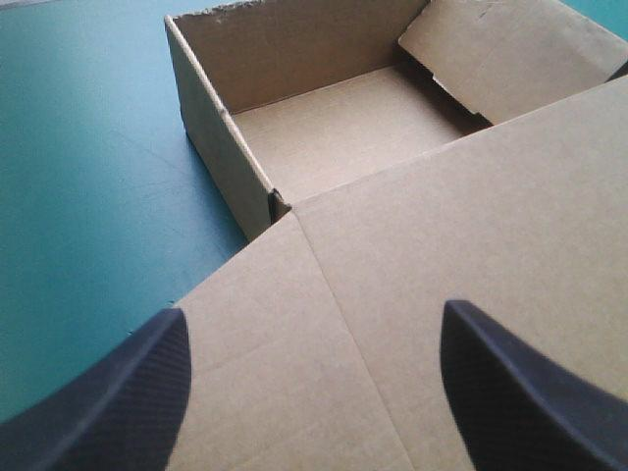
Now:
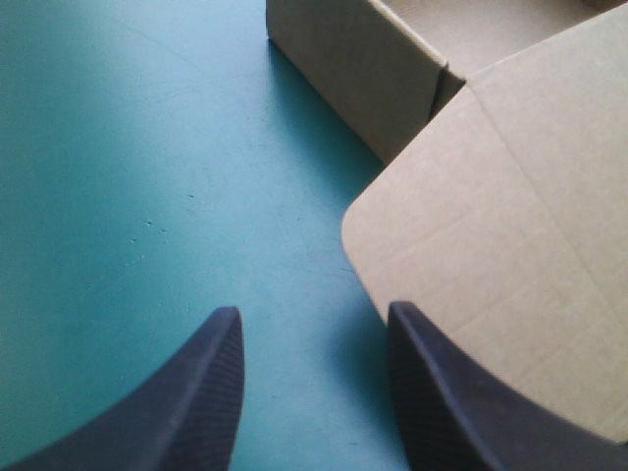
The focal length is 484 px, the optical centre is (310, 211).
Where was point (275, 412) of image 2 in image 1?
out of view
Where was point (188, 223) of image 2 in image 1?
hidden
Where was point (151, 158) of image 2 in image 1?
[134, 265]
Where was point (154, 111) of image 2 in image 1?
[137, 217]
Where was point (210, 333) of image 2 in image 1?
on the gripper
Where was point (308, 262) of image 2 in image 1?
hidden
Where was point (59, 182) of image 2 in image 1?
[44, 294]
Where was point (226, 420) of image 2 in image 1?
on the gripper
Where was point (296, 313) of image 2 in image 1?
hidden
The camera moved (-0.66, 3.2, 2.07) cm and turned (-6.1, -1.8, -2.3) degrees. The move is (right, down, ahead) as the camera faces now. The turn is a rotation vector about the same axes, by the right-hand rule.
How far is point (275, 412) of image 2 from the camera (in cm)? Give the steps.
In image 1: out of view, so can't triangulate
Depth: about 23.9 cm
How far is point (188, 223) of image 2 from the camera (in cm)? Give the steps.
In image 1: hidden, so can't triangulate
Depth: about 29.5 cm
